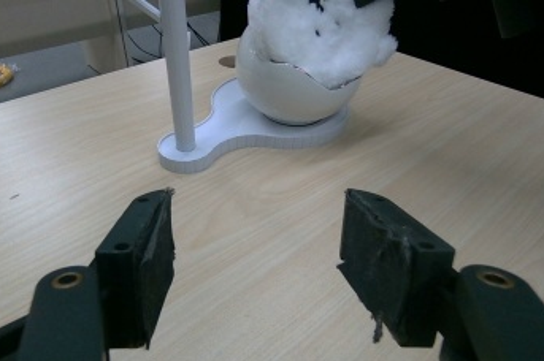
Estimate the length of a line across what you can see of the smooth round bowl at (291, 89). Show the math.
True size ≈ 11.6 cm
Edges: (235, 64), (338, 108)
Apparent size = √((338 − 235)² + (108 − 64)²) = 112 px
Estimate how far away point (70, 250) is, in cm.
26.7
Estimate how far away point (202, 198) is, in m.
0.312
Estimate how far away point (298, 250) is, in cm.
27.0
